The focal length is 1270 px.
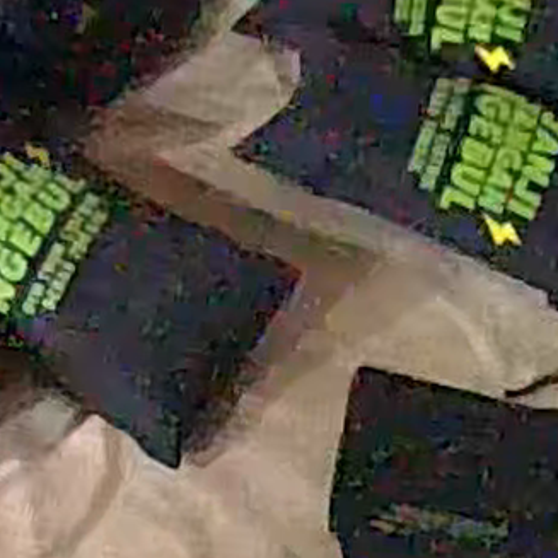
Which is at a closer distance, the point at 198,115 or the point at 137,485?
the point at 137,485

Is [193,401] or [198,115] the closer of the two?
[193,401]

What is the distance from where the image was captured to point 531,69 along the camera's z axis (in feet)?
1.876

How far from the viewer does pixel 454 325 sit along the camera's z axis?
0.562 m

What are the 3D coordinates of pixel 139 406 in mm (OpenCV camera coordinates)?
(-59, 54, 529)

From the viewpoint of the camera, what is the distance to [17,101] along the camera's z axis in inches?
22.02

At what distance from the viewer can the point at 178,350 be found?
21.08 inches

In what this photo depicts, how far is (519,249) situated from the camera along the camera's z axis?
21.90 inches

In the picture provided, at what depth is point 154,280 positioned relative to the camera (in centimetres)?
54.0

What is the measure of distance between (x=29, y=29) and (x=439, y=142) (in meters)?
0.192

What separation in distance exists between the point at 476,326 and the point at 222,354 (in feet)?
0.373

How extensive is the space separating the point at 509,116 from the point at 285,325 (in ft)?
0.432

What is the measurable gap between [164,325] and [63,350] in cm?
4.4

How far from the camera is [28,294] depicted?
20.69 inches

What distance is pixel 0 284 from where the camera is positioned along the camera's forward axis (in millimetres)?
528

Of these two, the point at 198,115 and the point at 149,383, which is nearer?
the point at 149,383

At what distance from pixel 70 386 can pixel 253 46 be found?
0.190 metres

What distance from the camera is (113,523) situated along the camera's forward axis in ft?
1.691

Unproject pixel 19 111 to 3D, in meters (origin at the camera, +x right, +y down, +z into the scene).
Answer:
(-0.115, -0.074, 0.558)

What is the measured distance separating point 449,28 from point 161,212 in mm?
155

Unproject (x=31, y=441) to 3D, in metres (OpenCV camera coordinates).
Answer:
(-0.104, 0.068, 0.523)
